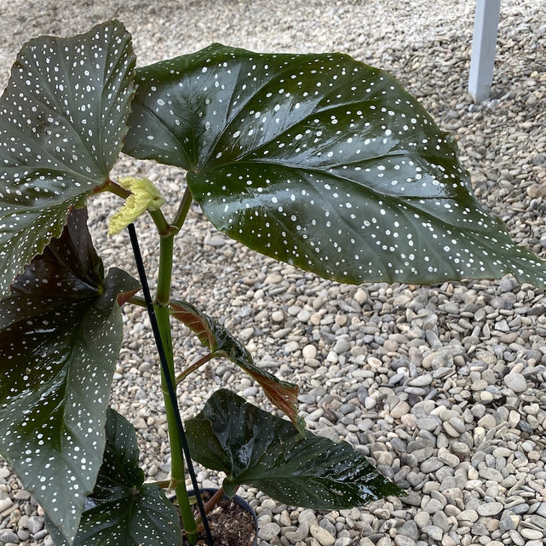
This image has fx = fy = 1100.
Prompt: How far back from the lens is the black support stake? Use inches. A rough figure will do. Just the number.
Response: 47

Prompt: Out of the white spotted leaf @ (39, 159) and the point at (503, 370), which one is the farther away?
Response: point at (503, 370)

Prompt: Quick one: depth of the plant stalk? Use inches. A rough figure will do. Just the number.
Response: 47

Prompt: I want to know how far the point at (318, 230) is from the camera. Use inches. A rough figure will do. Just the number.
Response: 39

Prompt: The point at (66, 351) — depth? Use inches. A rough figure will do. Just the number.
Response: 43

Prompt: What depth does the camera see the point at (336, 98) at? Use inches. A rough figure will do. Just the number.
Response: 41

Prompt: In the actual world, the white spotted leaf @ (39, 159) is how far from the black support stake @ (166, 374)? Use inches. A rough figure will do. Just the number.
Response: 10

